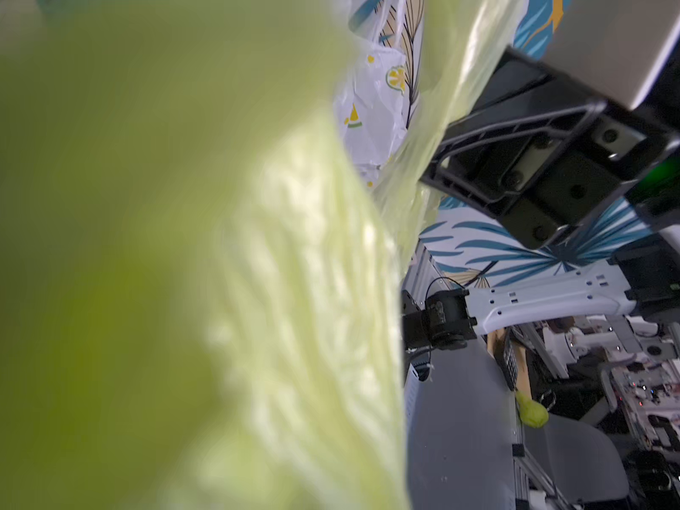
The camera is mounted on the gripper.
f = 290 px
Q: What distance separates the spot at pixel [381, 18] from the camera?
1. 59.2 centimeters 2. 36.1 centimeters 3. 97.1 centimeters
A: 1.
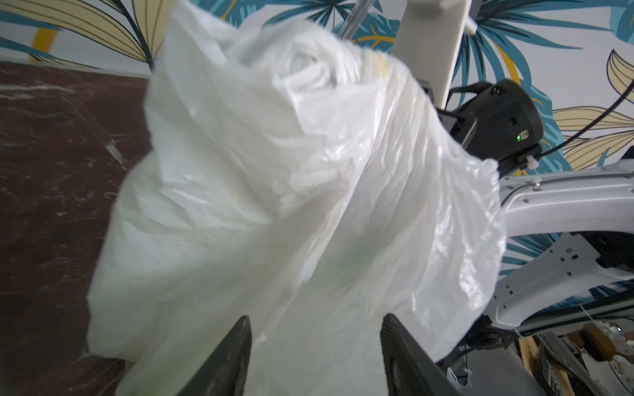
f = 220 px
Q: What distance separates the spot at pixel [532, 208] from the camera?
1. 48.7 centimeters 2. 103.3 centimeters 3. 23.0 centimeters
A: 3.
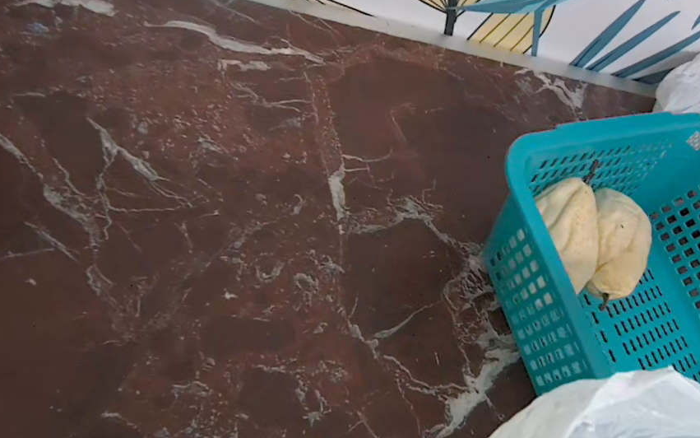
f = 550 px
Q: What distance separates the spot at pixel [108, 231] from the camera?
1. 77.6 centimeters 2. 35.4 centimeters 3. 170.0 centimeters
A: 2.
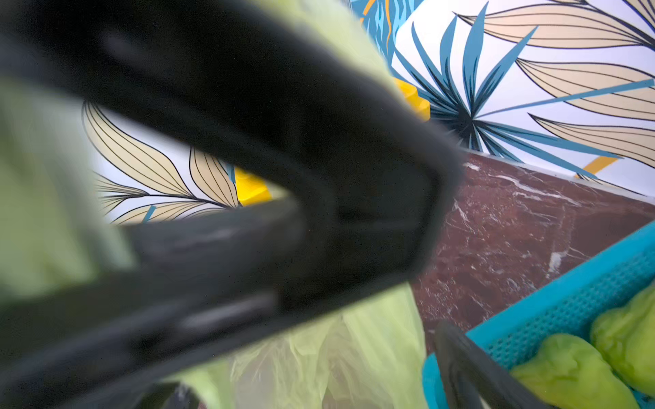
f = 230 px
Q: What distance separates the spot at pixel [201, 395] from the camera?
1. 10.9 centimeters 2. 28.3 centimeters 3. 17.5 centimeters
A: 2.
